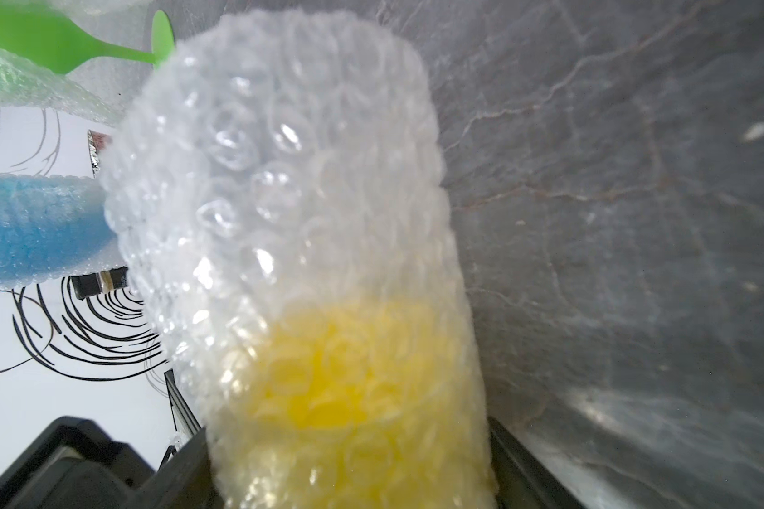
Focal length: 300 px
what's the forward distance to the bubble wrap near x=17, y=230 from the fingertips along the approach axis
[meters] approximately 0.149 meters
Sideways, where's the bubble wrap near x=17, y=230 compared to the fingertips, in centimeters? left 25.4 centimeters
